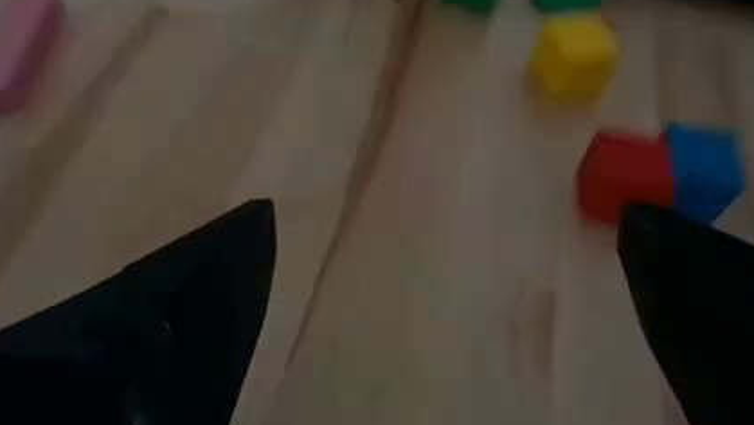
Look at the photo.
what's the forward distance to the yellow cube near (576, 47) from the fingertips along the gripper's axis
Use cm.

19.0 centimeters

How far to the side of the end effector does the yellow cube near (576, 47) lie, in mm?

75 millimeters to the right

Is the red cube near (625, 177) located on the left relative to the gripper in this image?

no

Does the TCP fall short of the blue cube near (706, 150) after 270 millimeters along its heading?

no

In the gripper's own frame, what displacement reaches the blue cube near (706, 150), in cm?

11.9 centimeters to the right, then 3.7 centimeters down, then 13.5 centimeters forward

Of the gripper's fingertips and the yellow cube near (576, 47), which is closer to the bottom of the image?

the gripper's fingertips

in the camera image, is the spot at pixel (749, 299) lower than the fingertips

yes

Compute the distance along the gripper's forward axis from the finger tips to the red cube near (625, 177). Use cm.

12.8 centimeters

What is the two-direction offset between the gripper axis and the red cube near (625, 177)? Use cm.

8.3 centimeters to the right, then 4.7 centimeters down

